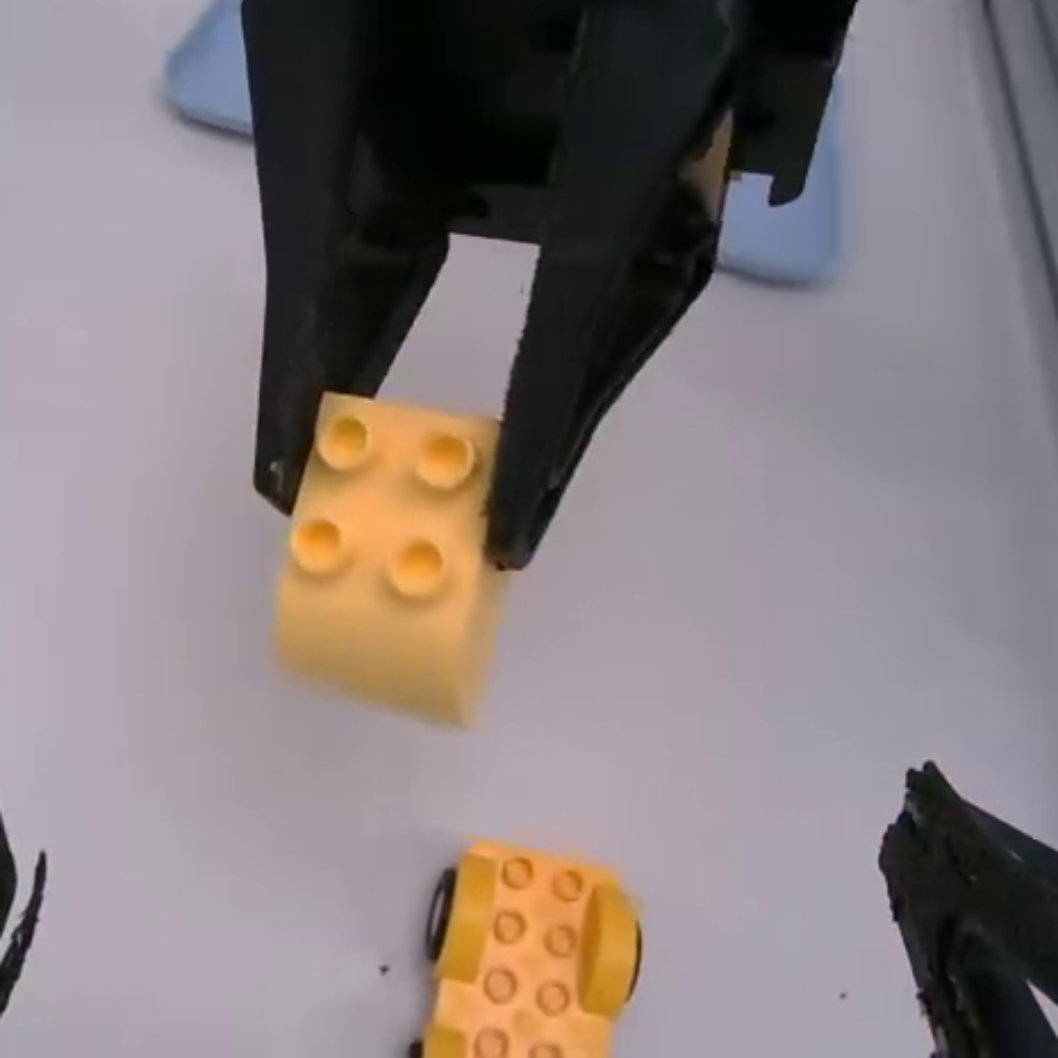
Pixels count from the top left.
Measured along its longest side, the pale yellow block near (392, 585) is about five centimetres.
The pale yellow block near (392, 585) measures three centimetres across.
In the comparison between the black wheel near (442, 899) and the pale yellow block near (392, 585), the closer to the camera is the pale yellow block.
